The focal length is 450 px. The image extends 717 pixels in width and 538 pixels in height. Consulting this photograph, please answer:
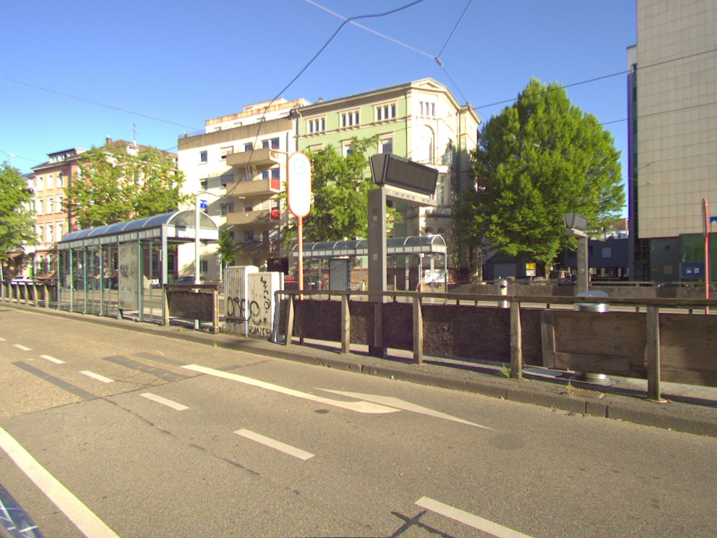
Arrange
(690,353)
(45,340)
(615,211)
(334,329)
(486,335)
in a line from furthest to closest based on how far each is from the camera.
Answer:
(615,211) > (45,340) > (334,329) > (486,335) > (690,353)

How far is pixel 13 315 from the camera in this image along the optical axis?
54.2ft

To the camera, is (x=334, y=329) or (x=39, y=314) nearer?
(x=334, y=329)

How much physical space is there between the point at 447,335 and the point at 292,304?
3239 millimetres

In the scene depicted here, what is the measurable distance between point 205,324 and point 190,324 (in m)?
0.42

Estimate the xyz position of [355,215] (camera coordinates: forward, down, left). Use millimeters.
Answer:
(29936, -3485, 203)

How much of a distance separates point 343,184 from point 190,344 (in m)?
24.4

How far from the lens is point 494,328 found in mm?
5823

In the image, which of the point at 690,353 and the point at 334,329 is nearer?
the point at 690,353

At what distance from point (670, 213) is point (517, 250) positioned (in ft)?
40.8

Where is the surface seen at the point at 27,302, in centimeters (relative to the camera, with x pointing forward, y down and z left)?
(1955, 148, 1478)

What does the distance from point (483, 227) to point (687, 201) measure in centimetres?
1531

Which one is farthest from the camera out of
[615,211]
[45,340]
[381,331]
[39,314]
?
[615,211]

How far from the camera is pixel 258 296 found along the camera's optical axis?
893 cm

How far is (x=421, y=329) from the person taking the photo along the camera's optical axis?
6400 millimetres

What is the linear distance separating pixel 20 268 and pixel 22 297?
52792mm

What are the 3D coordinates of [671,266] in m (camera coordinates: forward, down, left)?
(33.30, -0.14, -22.81)

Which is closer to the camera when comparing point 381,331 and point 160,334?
point 381,331

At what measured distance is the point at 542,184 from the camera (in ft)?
98.8

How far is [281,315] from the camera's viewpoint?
8.65 meters

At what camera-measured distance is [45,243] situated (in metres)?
58.7

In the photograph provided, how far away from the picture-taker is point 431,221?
34.6 m

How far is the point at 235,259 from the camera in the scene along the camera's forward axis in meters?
43.6
